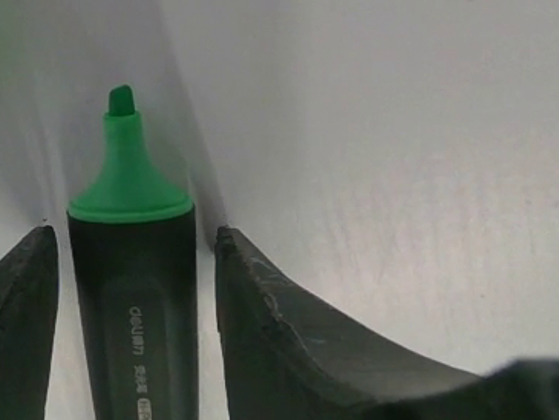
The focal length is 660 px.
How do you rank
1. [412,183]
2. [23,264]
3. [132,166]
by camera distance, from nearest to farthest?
1. [23,264]
2. [132,166]
3. [412,183]

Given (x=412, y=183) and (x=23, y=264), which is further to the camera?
(x=412, y=183)

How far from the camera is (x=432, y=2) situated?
0.139 metres

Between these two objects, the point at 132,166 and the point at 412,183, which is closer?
the point at 132,166

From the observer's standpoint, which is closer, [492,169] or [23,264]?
[23,264]

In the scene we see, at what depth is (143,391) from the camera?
0.151 metres

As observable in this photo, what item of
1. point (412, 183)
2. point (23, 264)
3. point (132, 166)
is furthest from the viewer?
point (412, 183)

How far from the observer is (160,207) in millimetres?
134

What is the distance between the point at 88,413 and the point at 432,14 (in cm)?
12.6

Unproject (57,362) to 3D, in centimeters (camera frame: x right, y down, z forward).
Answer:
(-5.6, 3.9, 16.2)

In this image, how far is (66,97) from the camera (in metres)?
0.138

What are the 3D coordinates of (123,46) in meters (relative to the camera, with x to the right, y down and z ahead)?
(-0.033, -0.035, 0.135)

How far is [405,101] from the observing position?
0.478 feet

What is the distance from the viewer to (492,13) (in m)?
0.141

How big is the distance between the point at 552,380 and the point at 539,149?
0.123m

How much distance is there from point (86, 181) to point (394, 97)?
70mm

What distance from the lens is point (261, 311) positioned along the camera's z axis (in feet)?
0.319

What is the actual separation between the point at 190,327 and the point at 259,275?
0.042 meters

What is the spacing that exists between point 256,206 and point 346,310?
0.034 m

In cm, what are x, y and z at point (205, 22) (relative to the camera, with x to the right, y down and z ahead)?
(-1.5, -3.9, 13.5)

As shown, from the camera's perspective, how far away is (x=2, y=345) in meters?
0.082

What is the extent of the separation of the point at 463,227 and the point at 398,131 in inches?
1.07

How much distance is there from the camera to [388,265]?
0.160 meters
